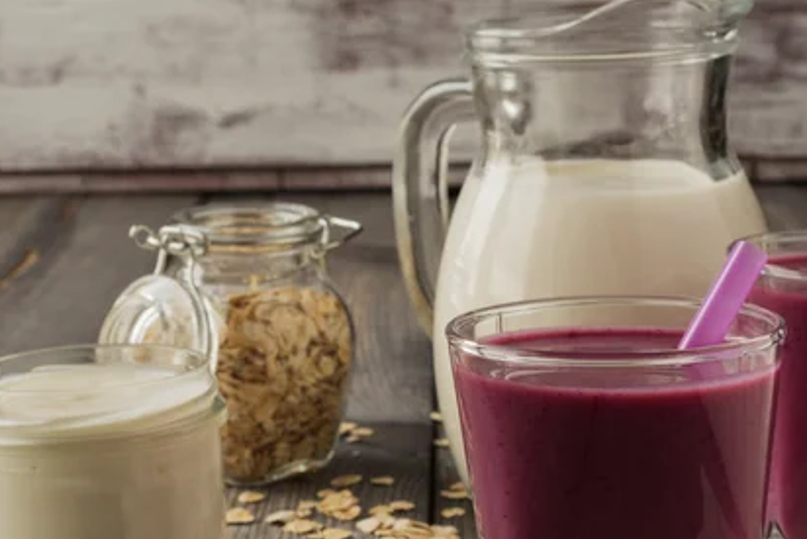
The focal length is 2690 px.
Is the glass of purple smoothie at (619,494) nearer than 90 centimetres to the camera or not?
yes
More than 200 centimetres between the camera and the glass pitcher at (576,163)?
no
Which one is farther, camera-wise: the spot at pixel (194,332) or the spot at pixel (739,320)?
the spot at pixel (194,332)
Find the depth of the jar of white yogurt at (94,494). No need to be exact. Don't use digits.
seventy-six centimetres
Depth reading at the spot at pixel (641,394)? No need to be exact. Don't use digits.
sixty-seven centimetres
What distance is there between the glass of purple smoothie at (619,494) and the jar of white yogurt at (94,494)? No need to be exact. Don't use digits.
seventeen centimetres
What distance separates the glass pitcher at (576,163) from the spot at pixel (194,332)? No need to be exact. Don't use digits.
fourteen centimetres
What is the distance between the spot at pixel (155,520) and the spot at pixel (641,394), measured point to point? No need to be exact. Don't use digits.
seventeen centimetres
